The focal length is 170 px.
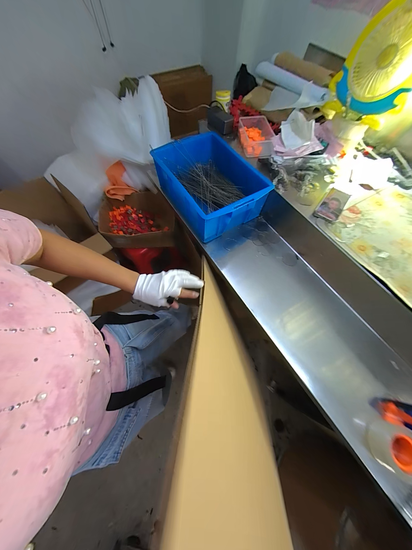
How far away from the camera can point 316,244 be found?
0.703m

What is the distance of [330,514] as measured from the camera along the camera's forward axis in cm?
75.8

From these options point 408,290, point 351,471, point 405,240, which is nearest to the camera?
point 408,290

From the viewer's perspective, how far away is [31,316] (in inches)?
6.78

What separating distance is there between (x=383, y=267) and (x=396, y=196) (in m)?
0.357

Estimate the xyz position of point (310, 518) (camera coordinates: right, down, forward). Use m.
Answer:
(0.468, 1.089, 0.781)

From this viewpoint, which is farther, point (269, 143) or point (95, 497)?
point (95, 497)

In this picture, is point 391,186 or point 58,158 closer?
point 391,186

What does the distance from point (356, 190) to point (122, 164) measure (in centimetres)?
105.2

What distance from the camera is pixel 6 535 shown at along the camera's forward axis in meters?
0.129

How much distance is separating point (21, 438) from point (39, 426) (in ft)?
0.039

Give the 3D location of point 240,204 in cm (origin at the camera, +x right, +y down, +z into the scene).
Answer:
(11.4, -23.5, 57.7)

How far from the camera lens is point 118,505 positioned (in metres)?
0.917

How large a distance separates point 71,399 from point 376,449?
0.708m

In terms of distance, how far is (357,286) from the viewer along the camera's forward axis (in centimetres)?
65.3

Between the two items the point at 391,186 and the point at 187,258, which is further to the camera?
the point at 187,258

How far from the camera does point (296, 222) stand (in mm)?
795

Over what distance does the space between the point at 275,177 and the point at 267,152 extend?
0.154 m

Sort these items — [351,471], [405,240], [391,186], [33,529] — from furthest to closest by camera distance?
1. [351,471]
2. [391,186]
3. [405,240]
4. [33,529]

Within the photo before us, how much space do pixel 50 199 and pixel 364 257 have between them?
1452 millimetres

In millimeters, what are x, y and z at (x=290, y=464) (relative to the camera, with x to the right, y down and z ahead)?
(460, 1034, 952)

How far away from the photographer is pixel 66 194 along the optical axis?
85.1 cm

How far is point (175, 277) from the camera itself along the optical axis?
44.0 centimetres
